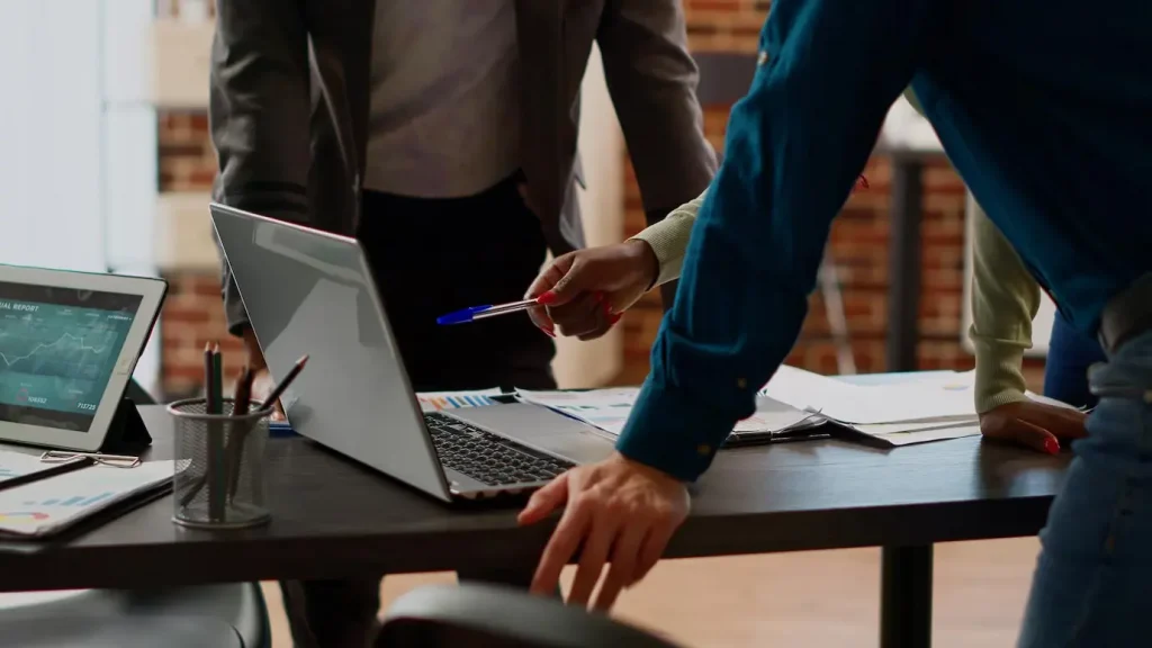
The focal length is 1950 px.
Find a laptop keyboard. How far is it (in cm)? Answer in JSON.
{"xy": [488, 455], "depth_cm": 180.0}
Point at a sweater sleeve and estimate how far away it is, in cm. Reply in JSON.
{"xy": [997, 312], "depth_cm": 197.1}
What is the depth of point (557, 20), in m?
2.42
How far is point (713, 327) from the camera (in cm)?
158.1
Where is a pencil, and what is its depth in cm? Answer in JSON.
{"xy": [217, 443], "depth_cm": 162.2}
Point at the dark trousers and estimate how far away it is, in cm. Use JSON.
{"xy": [432, 353], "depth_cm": 250.1}
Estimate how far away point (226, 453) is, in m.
1.62
